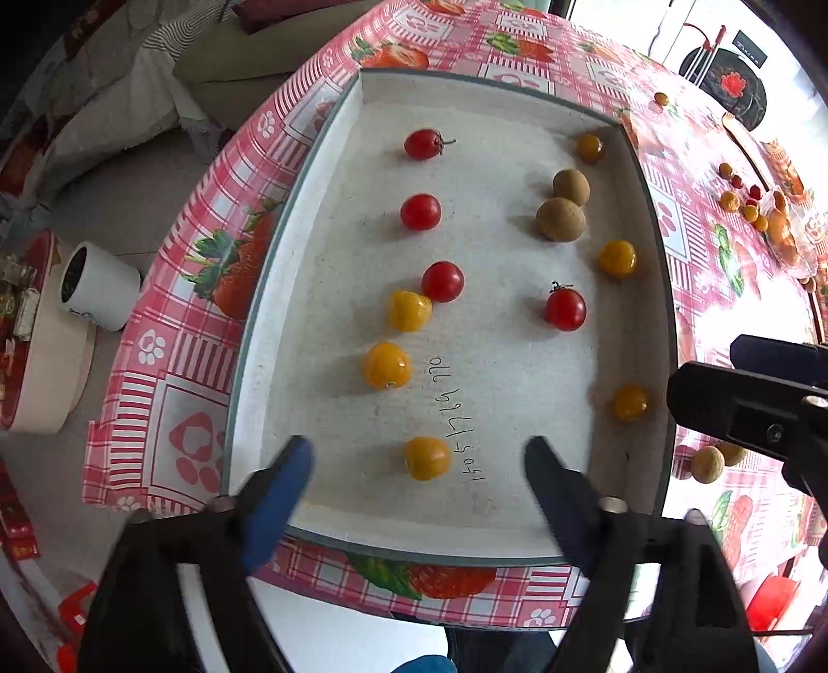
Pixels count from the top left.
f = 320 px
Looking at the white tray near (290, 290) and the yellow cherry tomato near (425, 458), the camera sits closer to the yellow cherry tomato.
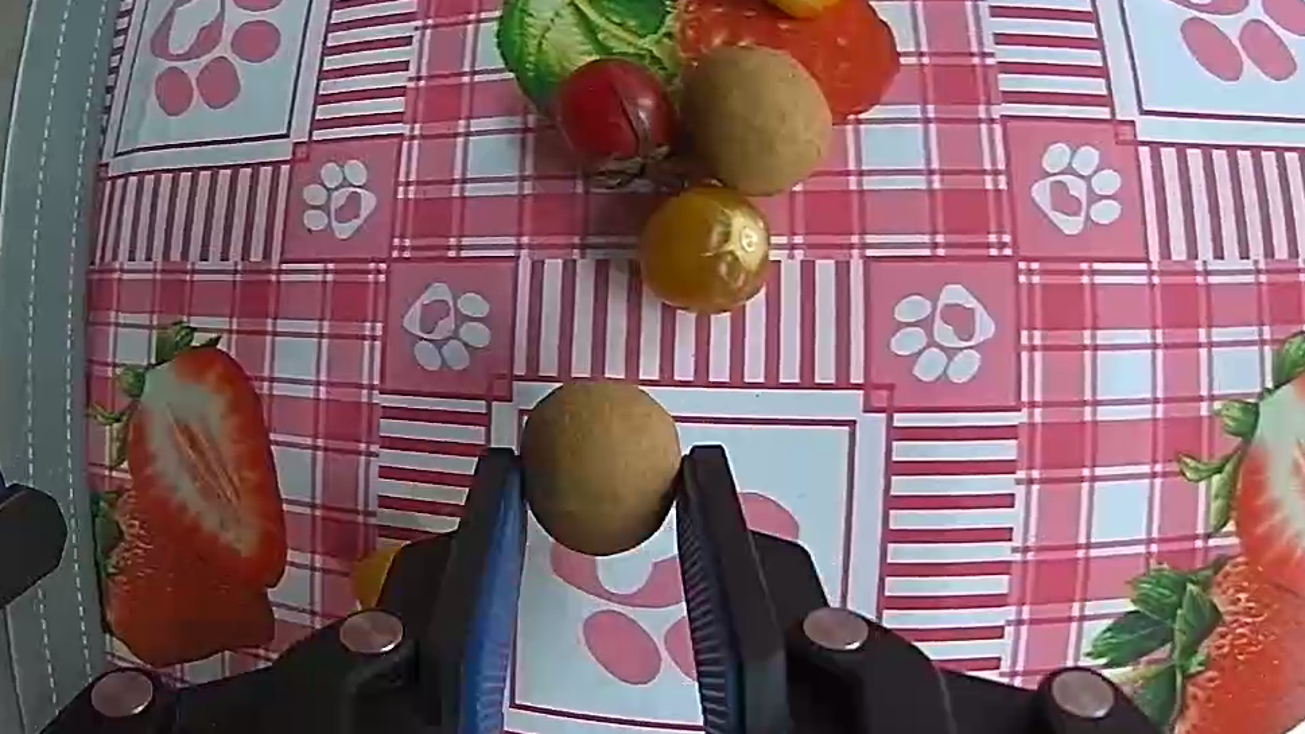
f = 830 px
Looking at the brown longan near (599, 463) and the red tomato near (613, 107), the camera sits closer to the brown longan.
